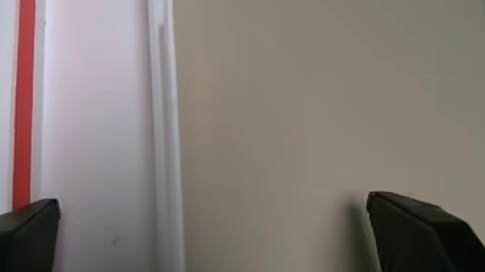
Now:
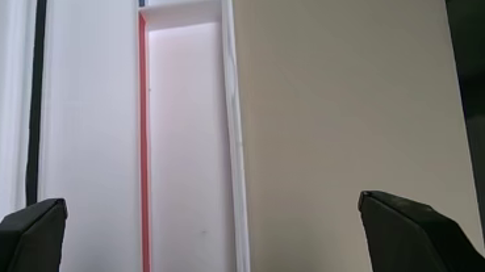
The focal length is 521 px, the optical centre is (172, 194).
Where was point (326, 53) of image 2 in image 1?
out of view
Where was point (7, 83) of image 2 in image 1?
out of view
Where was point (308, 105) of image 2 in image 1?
[272, 50]
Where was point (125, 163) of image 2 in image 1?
[0, 131]
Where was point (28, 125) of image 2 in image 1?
out of view
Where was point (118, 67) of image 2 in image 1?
out of view
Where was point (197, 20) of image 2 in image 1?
out of view
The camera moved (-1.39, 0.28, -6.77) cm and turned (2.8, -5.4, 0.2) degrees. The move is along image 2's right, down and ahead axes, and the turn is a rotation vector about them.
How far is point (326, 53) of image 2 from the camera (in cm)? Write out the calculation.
Same point in image 1: out of view, so can't triangulate
Depth by eye ~ 21.7 cm
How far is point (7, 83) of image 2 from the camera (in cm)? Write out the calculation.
Same point in image 1: out of view, so can't triangulate
Depth by eye ~ 21.9 cm
